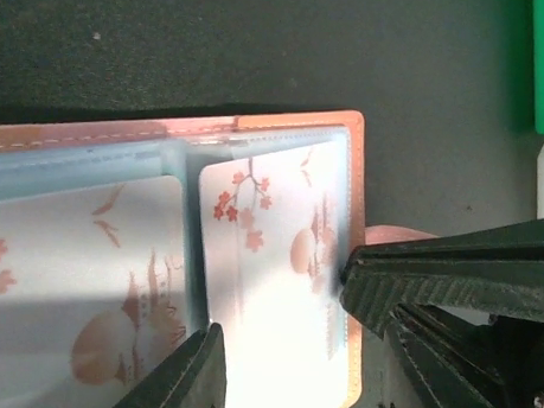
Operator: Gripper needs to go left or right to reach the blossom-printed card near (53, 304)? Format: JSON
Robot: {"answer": "left"}
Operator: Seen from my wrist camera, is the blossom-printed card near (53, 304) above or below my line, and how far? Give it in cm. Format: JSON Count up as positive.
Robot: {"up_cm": 2.5}
